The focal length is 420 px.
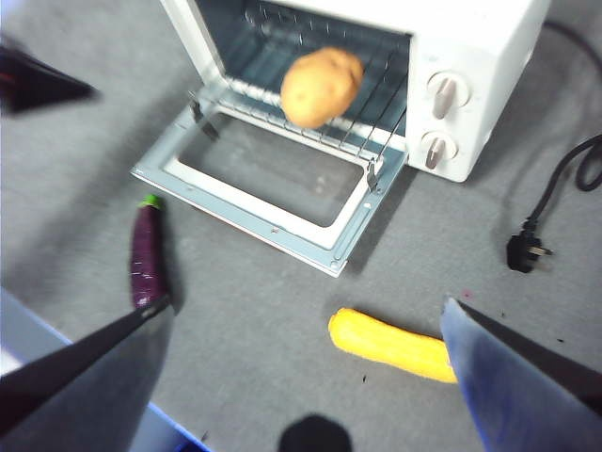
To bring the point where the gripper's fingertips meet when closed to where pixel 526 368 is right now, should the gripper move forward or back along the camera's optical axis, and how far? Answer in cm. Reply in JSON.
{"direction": "back", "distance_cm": 4.3}

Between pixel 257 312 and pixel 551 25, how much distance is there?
54.1cm

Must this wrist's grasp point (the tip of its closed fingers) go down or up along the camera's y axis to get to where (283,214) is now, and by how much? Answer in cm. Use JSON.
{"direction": "up", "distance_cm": 3.6}

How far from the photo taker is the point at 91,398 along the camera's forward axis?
0.289 ft

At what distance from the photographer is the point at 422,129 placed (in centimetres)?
41.5

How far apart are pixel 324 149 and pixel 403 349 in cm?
24.5

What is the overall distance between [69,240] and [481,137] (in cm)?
49.5

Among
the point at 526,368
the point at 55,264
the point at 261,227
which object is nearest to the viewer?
the point at 526,368

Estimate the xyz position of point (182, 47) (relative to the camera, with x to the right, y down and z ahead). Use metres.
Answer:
(-0.201, -0.281, 0.677)

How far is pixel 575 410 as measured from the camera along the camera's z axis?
77 mm

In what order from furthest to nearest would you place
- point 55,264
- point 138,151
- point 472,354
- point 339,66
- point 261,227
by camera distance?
1. point 138,151
2. point 55,264
3. point 261,227
4. point 339,66
5. point 472,354

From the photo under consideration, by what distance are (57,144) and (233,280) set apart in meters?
0.36

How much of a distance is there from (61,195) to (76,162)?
0.05 metres

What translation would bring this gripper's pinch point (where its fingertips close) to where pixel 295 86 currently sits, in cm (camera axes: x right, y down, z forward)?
(-1.2, -15.3, 25.8)

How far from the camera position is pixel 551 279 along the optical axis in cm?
42.2

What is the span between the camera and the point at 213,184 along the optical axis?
0.46 m

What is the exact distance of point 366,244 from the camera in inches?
18.57

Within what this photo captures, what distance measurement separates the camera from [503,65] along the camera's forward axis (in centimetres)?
32.8

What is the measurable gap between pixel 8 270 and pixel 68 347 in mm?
543

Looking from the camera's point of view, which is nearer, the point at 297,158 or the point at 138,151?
the point at 297,158

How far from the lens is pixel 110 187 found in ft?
1.86

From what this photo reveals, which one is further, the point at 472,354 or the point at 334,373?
the point at 334,373

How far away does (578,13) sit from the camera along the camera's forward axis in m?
0.58

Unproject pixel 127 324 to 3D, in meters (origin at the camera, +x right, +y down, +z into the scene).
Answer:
(-0.045, 0.025, 0.105)

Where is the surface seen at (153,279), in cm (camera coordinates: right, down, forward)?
(-16.6, 5.9, 45.5)

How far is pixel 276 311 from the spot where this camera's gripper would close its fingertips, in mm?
328

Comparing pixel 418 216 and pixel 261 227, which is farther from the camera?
pixel 418 216
